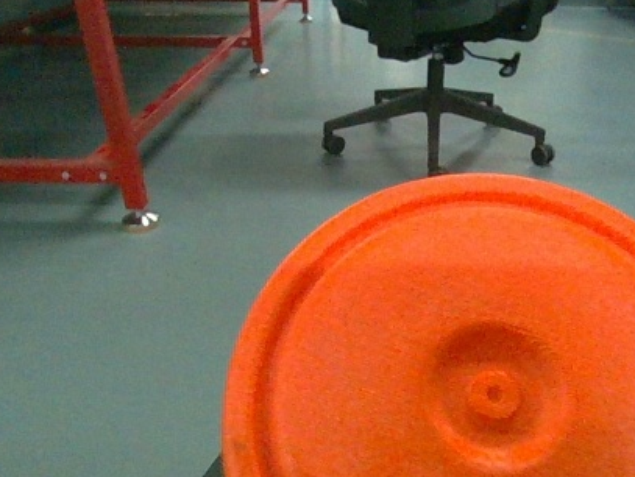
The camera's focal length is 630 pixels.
(1) Guess how far pixel x=574, y=441 is from the lens.
Solution: Measured from the camera, pixel x=574, y=441 is 6.0 cm away.
(2) Guess how far pixel x=258, y=427 is from the lens.
Solution: Measured from the camera, pixel x=258, y=427 is 6.4 cm away.
(3) Guess how far pixel x=103, y=94 is from the lens.
Solution: Measured from the camera, pixel x=103, y=94 is 130.9 cm away.
